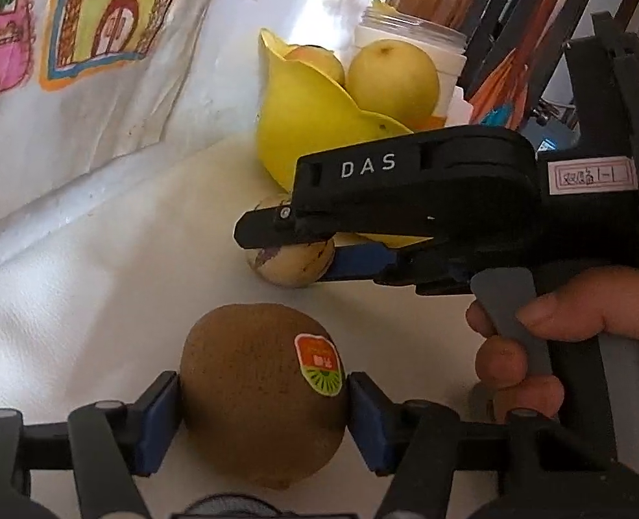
How far does the spot at pixel [420, 120] lie from the point of view of this shot?
(a) 19 cm (b) 40 cm (c) 60 cm (d) 27 cm
d
Which is closer to the camera if you compare the spot at pixel [109, 33] and the spot at pixel [541, 24]?
(a) the spot at pixel [541, 24] (b) the spot at pixel [109, 33]
b
As seen in the photo, which lies farther from the camera: the spot at pixel [331, 173] or the spot at pixel [616, 321]?
(a) the spot at pixel [616, 321] (b) the spot at pixel [331, 173]
b
How long would a straight line from the spot at pixel [565, 339] to the spot at pixel [420, 120] be?
(a) 17 cm (b) 10 cm
a
From where this photo was taken, how far away is the spot at pixel [172, 448]?
(a) 15 cm (b) 4 cm (c) 10 cm (d) 6 cm
a
